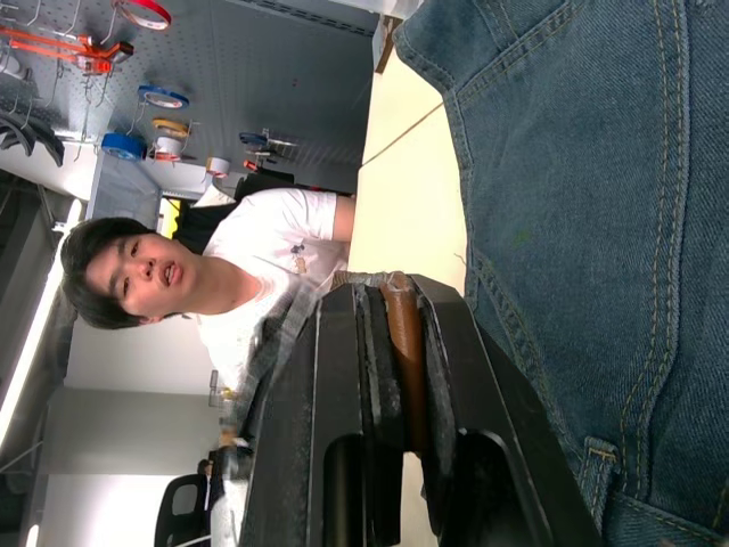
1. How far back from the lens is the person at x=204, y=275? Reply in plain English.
Around 33.5 in.
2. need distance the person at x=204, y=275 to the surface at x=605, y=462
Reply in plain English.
I'd say 31.4 in.
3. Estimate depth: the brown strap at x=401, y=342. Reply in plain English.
It's 2.8 in away.
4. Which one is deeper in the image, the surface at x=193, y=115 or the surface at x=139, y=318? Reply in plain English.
Probably the surface at x=193, y=115.
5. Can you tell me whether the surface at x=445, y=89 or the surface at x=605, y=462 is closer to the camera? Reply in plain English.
Closer: the surface at x=605, y=462
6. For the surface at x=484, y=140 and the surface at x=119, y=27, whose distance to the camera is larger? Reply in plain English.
It would be the surface at x=119, y=27.
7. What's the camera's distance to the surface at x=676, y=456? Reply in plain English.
About 5.5 in.
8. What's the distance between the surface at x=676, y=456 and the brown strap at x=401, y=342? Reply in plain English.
Roughly 4.9 in.
